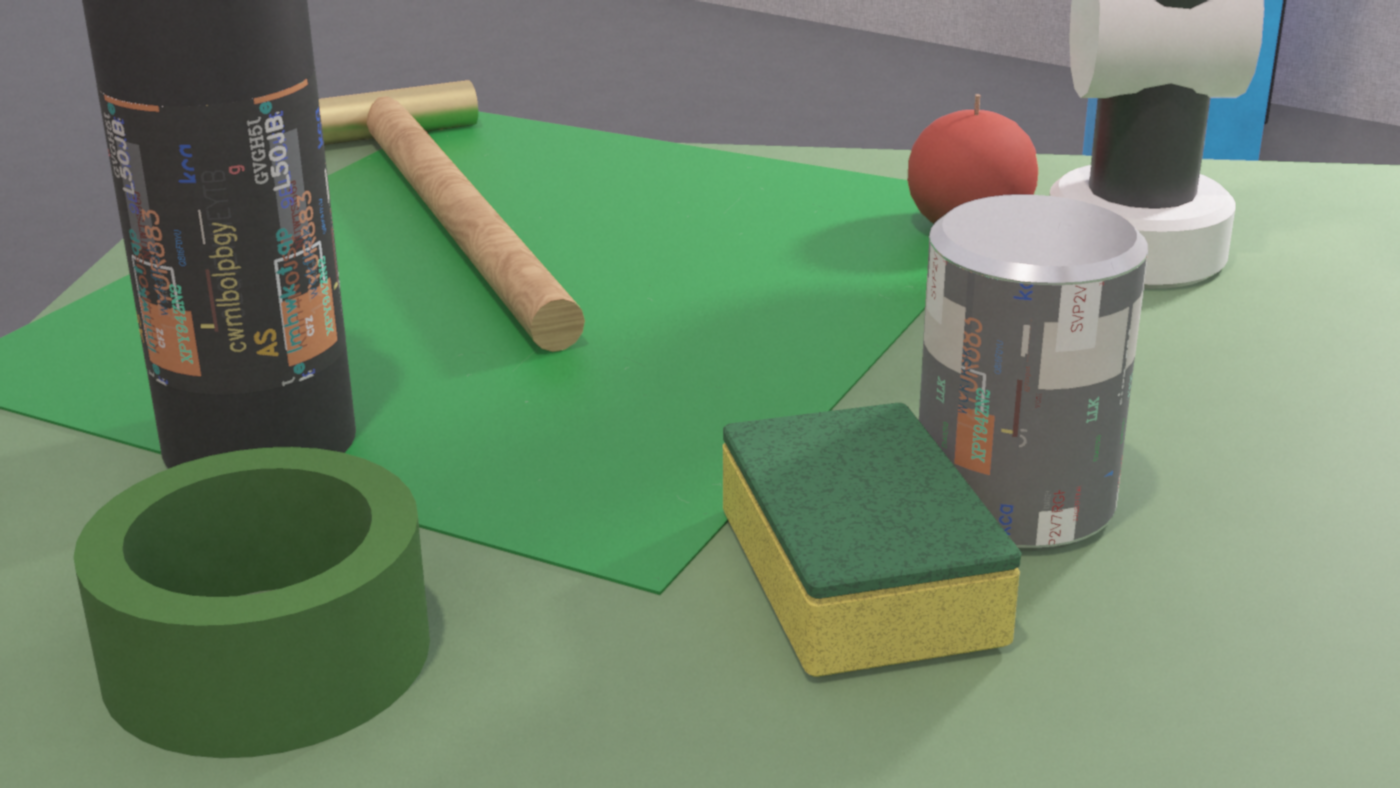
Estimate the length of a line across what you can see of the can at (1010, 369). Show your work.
Physical span: about 7.2 cm
Edges: (922, 359), (1131, 384)
Span in pixels = sqrt((1131 - 922)^2 + (384 - 359)^2) = 210 px
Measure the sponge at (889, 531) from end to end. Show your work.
Physical span: about 8.6 cm
Edges: (746, 554), (992, 515)
Span in pixels = sqrt((992 - 746)^2 + (554 - 515)^2) = 249 px
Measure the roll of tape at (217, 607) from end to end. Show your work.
Physical span: about 10.0 cm
Edges: (87, 626), (423, 578)
Span in pixels = sqrt((423 - 87)^2 + (626 - 578)^2) = 339 px
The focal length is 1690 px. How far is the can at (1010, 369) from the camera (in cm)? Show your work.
Distance from the camera = focal length * physical span / span in pixels = 1690 * 7.2 / 210 = 57.9 cm
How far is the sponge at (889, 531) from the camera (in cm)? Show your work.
Distance from the camera = focal length * physical span / span in pixels = 1690 * 8.6 / 249 = 58.4 cm
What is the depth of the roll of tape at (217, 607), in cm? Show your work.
Distance from the camera = focal length * physical span / span in pixels = 1690 * 10.0 / 339 = 49.9 cm
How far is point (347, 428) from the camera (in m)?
0.667
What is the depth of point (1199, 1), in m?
0.755
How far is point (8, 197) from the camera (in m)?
2.884
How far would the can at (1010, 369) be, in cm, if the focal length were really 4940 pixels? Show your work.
Distance from the camera = focal length * physical span / span in pixels = 4940 * 7.2 / 210 = 169.4 cm
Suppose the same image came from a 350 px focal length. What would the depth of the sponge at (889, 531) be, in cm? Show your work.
Distance from the camera = focal length * physical span / span in pixels = 350 * 8.6 / 249 = 12.1 cm
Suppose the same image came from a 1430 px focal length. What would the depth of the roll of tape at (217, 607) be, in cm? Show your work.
Distance from the camera = focal length * physical span / span in pixels = 1430 * 10.0 / 339 = 42.2 cm
